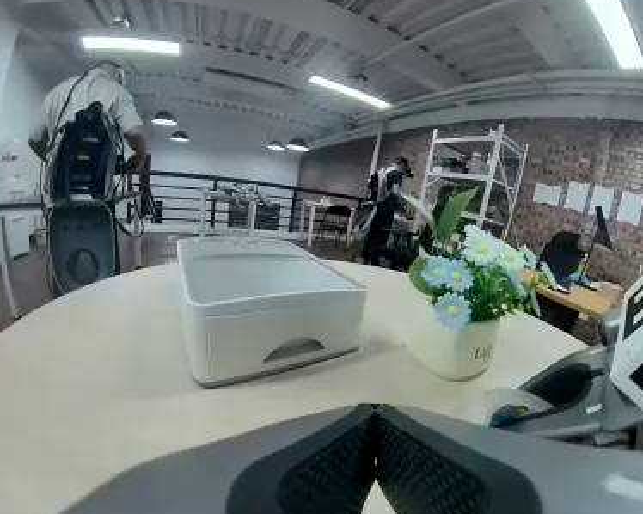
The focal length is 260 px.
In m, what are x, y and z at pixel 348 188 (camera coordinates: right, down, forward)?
(0.504, -1.372, 5.078)

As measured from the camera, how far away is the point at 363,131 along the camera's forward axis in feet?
15.982

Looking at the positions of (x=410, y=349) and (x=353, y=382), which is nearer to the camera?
(x=353, y=382)

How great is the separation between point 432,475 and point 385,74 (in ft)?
14.565

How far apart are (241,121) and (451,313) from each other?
6.059 metres

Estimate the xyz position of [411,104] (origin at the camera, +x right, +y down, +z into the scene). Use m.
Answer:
(1.259, -2.316, 3.435)

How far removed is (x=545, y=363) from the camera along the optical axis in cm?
30.4

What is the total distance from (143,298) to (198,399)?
0.246 metres

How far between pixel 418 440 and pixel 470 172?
3.043 metres

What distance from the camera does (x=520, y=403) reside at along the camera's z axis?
14.4cm

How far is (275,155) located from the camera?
17.855ft

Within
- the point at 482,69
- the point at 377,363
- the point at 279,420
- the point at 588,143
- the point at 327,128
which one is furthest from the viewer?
the point at 327,128

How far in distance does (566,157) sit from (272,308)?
10.313 feet

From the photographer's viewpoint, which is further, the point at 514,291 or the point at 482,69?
the point at 482,69

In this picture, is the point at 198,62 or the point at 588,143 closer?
the point at 588,143

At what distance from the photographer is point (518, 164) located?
7.697ft

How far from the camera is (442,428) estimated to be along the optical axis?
6.4 cm

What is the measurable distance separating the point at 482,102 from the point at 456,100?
1.127 feet

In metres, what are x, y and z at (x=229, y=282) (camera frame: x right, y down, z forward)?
(-0.114, 0.031, 0.320)

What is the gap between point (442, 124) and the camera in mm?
3393

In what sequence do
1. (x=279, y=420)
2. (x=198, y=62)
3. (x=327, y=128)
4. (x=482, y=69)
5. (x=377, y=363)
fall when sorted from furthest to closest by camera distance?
(x=327, y=128) > (x=198, y=62) > (x=482, y=69) > (x=377, y=363) > (x=279, y=420)

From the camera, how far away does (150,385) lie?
8.62 inches

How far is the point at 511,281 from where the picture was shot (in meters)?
0.217
